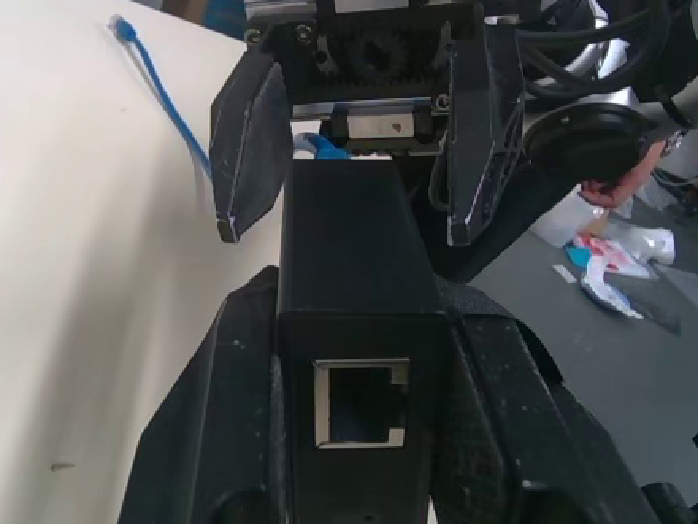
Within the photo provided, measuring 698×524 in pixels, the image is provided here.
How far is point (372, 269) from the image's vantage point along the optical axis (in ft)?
0.27

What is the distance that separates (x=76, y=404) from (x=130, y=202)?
5.10 inches

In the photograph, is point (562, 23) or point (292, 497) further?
point (562, 23)

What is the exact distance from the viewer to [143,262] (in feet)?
0.91

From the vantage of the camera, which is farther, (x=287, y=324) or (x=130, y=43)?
(x=130, y=43)

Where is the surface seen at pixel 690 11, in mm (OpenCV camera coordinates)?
(162, -119, 307)

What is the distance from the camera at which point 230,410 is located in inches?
2.51

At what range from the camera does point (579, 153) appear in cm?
31.5

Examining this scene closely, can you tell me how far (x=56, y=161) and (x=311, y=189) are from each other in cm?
25.2

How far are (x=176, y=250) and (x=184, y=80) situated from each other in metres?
0.21

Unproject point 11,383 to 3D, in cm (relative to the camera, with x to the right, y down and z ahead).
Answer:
(-11.3, 4.1, 20.2)

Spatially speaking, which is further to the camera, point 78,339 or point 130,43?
point 130,43

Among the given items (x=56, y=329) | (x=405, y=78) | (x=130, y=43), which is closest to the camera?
(x=405, y=78)

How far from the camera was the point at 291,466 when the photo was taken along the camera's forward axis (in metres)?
0.08

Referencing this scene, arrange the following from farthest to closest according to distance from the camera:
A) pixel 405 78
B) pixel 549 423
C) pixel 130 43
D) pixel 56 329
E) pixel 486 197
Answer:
pixel 130 43 > pixel 56 329 > pixel 405 78 > pixel 486 197 > pixel 549 423

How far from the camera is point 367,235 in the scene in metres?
0.09

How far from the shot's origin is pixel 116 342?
236mm

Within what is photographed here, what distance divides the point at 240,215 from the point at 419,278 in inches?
1.97

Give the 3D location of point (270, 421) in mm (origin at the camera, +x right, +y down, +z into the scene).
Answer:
(-8, 16, 63)

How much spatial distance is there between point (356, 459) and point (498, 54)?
101 millimetres

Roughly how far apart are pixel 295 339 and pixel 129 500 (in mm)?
25

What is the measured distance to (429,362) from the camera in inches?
2.97

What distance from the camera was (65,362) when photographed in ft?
0.72
